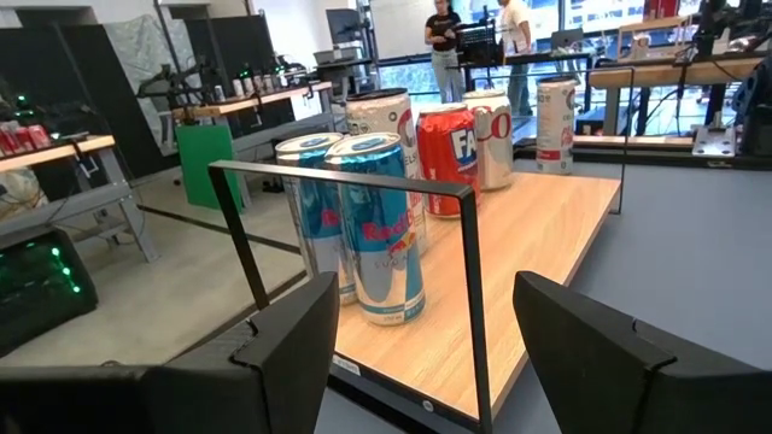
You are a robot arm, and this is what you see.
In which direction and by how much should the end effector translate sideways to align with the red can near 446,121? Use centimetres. Right by 5.0 cm.
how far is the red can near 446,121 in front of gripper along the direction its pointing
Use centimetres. 33.2 cm.
